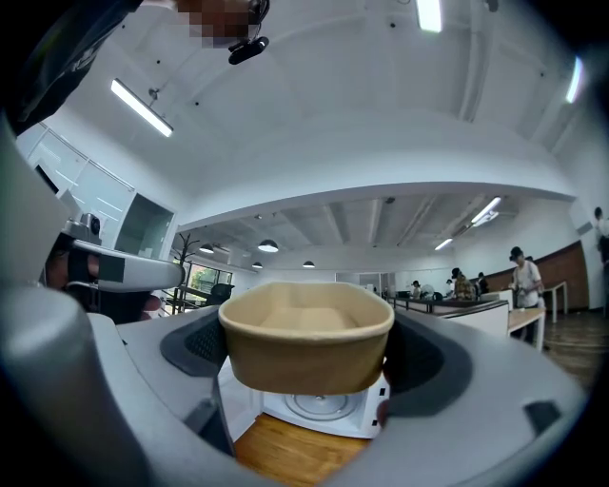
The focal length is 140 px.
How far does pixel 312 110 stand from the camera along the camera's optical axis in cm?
184.1

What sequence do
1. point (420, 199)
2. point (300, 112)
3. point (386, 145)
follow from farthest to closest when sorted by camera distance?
point (420, 199), point (300, 112), point (386, 145)

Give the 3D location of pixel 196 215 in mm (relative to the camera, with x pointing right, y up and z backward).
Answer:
(-2101, 494, -2357)

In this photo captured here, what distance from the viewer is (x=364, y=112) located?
5.517ft

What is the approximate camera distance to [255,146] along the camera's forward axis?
7.770 feet

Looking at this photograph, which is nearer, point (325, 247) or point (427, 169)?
point (427, 169)

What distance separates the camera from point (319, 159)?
167.4cm

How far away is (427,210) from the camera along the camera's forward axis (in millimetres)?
3309

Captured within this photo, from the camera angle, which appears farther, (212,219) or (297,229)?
(297,229)

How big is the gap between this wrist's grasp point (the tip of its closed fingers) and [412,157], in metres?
1.893

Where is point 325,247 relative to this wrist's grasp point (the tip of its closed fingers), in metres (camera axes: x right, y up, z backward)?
(1.041, -0.290, -7.211)

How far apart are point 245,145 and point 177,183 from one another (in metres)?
1.746

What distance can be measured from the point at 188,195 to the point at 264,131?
2211 millimetres

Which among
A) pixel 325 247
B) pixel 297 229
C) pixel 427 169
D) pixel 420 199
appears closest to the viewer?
pixel 427 169

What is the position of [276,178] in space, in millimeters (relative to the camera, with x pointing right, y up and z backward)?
(-394, 844, -1821)

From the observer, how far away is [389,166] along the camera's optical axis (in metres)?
1.292

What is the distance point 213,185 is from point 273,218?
2.589 metres

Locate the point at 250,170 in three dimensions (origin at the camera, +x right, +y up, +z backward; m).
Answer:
(-0.901, 1.154, -2.136)

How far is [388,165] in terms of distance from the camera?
1.300 meters

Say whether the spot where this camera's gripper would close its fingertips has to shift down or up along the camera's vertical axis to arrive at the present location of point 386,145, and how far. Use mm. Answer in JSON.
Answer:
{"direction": "up", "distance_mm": 1203}

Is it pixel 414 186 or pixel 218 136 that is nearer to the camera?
pixel 414 186

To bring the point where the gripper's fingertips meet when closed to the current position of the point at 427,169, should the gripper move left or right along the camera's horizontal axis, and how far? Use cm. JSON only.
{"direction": "right", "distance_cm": 126.0}

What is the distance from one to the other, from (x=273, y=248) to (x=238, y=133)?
268.2 cm

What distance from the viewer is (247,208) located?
6.114 ft

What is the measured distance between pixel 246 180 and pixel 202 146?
5.705ft

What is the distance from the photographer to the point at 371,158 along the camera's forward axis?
140.6 cm

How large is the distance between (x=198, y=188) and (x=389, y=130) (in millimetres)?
3838
